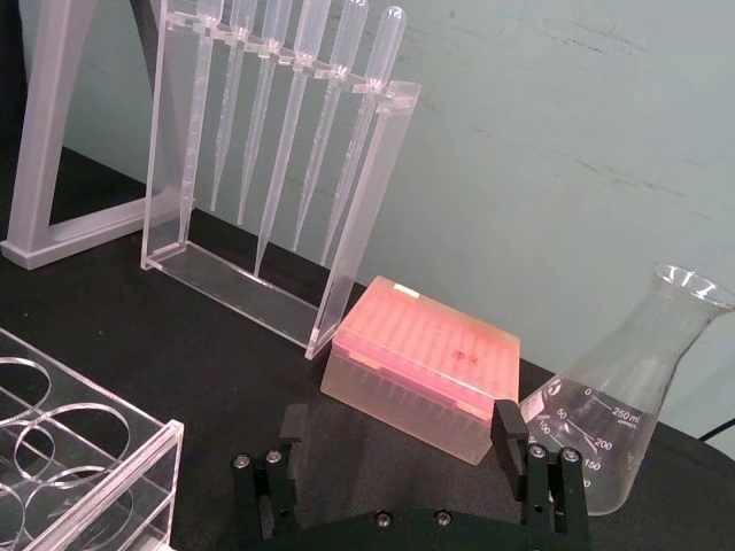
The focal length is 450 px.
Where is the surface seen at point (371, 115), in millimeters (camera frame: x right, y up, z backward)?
(3, 94, -263)

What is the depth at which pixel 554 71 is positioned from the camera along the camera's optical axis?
0.553 m

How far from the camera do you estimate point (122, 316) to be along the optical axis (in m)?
0.305

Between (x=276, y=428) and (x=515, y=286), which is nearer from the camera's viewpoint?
(x=276, y=428)

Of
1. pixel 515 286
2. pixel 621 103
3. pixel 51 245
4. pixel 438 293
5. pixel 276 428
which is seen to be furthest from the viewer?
pixel 438 293

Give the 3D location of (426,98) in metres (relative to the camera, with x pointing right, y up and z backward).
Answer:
(0.082, 0.246, -0.623)

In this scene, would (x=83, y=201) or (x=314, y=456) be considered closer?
(x=314, y=456)

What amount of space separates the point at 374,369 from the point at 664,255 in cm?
51.6

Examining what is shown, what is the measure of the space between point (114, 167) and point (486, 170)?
26.93 inches

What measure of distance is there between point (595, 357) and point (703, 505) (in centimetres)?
17.4

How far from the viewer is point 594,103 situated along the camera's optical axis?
55.3cm

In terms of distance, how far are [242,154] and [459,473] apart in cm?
65.2

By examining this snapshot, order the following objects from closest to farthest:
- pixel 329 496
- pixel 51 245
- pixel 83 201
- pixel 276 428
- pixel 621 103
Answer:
pixel 329 496 → pixel 276 428 → pixel 51 245 → pixel 83 201 → pixel 621 103

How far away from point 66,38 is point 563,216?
57.7 cm

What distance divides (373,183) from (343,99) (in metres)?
0.436

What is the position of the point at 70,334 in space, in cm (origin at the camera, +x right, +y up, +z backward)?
(-18.4, -3.6, -27.8)

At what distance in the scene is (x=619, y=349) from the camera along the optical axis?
9.73 inches

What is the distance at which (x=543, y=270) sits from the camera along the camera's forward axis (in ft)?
2.183

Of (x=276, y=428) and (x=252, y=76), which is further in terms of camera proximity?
(x=252, y=76)

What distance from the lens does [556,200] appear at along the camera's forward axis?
61.7 cm

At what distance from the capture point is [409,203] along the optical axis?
69.8 cm

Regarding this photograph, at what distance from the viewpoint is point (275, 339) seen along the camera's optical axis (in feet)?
1.076

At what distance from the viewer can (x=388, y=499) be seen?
9.75 inches
